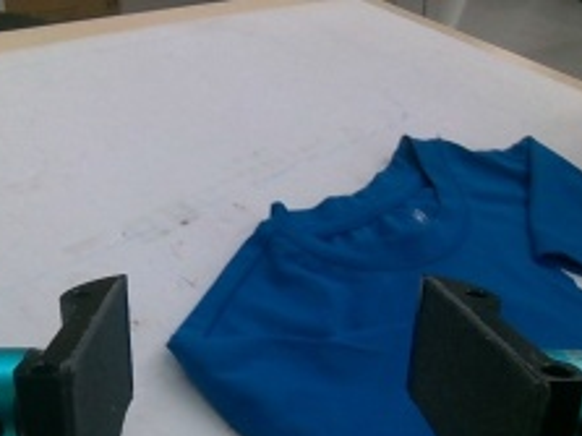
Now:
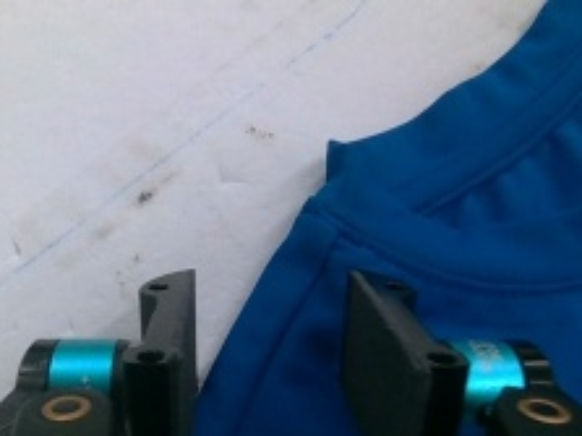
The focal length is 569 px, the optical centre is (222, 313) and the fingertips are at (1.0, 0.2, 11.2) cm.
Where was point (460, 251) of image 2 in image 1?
[331, 250]
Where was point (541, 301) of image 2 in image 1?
[368, 272]
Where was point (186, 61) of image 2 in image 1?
[205, 177]
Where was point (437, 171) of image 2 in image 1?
[324, 224]
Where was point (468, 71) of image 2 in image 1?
[340, 195]
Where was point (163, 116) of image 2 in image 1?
[193, 196]
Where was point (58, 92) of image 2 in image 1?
[143, 181]
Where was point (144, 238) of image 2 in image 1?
[184, 237]
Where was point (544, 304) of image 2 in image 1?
[370, 273]
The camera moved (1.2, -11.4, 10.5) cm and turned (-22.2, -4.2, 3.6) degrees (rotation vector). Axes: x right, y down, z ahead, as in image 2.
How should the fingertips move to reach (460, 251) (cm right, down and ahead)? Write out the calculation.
Same point in image 1: (331, 250)
Lens distortion: small
With the camera's turn undone = (331, 250) rotated by (22.2, 4.2, -3.6) degrees = (381, -10)
Disparity in y = -10 − 251 = -261 px
Pixels from centre = -10 − 313 = -323 px
Depth = (focal length × move down − pixels from centre × move ahead) ÷ disparity = (569 × (-11.4) − (-323) × 10.5) ÷ (-261) = (-6486.6 − (-3391.5)) ÷ (-261) = -3095.1 ÷ (-261) = 11.9 cm
Right of the camera = (x − centre x) × depth ÷ focal length = (460 − 222) × 11.9 ÷ 569 = 5.0 cm
Down from the camera = (y − centre y) × depth ÷ focal length = (251 − 313) × 11.9 ÷ 569 = -1.3 cm
Offset = (right, down, depth) − fingertips = (5.0, -1.3, 11.9) − (1.0, 0.2, 11.2) = (4.0, -1.5, 0.7) cm
Would the fingertips close on that exact spot? maybe
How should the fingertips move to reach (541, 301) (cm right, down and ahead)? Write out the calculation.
Same point in image 1: (368, 272)
Lens distortion: small
With the camera's turn undone = (368, 272) rotated by (22.2, 4.2, -3.6) degrees = (423, 15)
Disparity in y = 15 − 301 = -286 px
Pixels from centre = 15 − 313 = -298 px
Depth = (focal length × move down − pixels from centre × move ahead) ÷ disparity = (569 × (-11.4) − (-298) × 10.5) ÷ (-286) = (-6486.6 − (-3129)) ÷ (-286) = -3357.6 ÷ (-286) = 11.7 cm
Right of the camera = (x − centre x) × depth ÷ focal length = (541 − 222) × 11.7 ÷ 569 = 6.6 cm
Down from the camera = (y − centre y) × depth ÷ focal length = (301 − 313) × 11.7 ÷ 569 = -0.2 cm
Offset = (right, down, depth) − fingertips = (6.6, -0.2, 11.7) − (1.0, 0.2, 11.2) = (5.6, -0.4, 0.5) cm
Would the fingertips close on that exact spot? no
